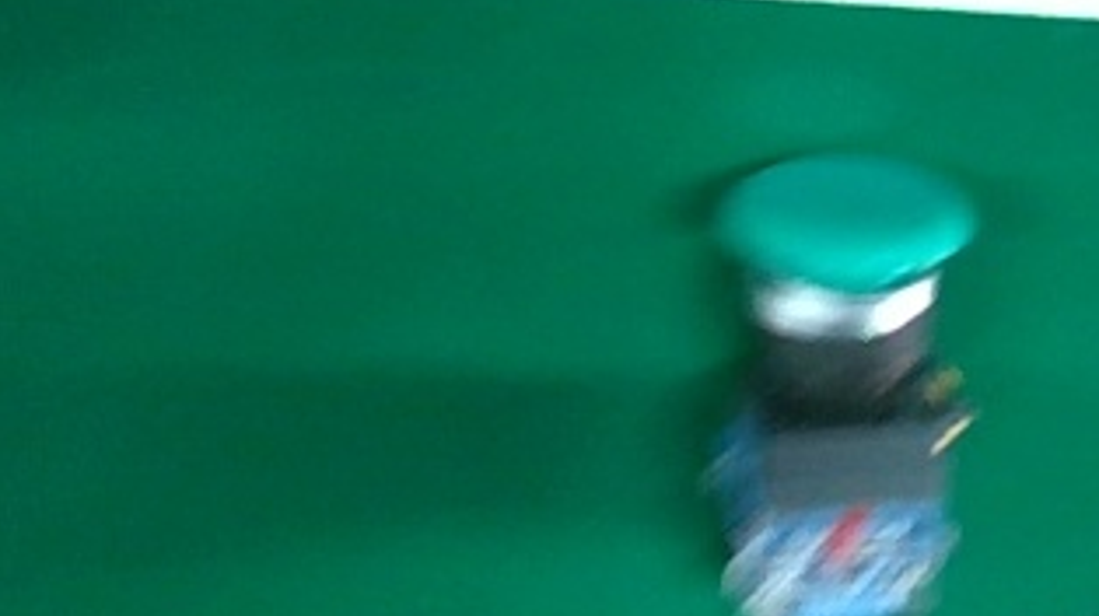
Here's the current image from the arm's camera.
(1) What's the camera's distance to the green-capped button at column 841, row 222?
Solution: Approximately 22.5 cm.
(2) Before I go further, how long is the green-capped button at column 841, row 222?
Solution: Approximately 4.4 cm.
